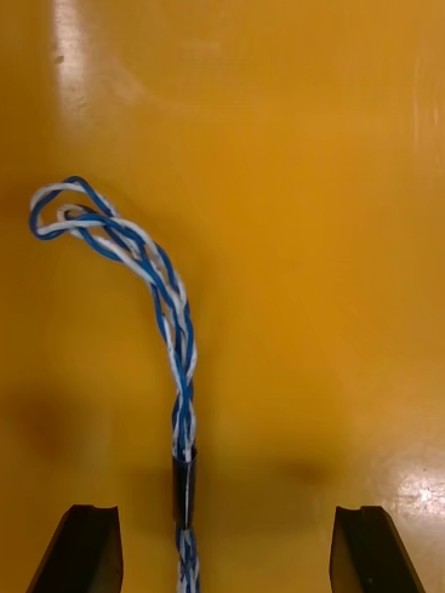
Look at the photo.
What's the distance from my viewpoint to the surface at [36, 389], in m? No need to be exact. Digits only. 0.11
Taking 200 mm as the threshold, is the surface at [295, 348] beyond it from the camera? No.
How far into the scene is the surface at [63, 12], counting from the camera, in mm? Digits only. 84
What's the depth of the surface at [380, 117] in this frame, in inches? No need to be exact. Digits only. 3
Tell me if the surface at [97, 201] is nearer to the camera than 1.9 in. No.
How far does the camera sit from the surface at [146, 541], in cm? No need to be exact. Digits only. 12
